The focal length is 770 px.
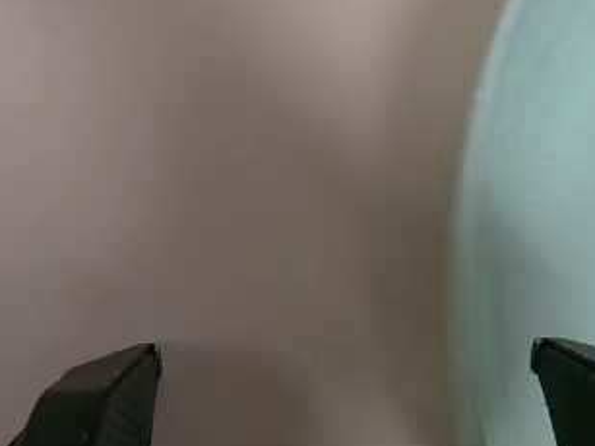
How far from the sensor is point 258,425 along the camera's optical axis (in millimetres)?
102

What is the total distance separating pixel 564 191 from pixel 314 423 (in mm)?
51

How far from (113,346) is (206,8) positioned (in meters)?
0.048

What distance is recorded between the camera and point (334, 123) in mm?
112

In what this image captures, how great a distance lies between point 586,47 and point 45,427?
0.095 metres

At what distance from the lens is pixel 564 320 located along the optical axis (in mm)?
114

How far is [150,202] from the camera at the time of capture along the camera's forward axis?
4.07 inches

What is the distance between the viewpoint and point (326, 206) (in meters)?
0.110

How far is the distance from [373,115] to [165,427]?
5.3 cm

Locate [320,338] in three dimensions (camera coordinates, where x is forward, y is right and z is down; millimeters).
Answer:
(107, 3, 16)

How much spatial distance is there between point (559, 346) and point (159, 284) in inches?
2.06

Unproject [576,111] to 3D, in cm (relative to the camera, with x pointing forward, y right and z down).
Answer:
(11.8, 4.2, -1.6)

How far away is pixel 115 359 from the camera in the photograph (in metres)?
0.093

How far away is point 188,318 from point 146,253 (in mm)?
11

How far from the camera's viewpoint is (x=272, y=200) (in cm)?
10.8

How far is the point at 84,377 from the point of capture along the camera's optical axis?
8.2 centimetres

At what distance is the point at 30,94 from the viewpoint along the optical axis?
10.1cm

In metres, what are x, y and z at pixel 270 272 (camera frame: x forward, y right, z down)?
(0.107, -0.004, 0.007)
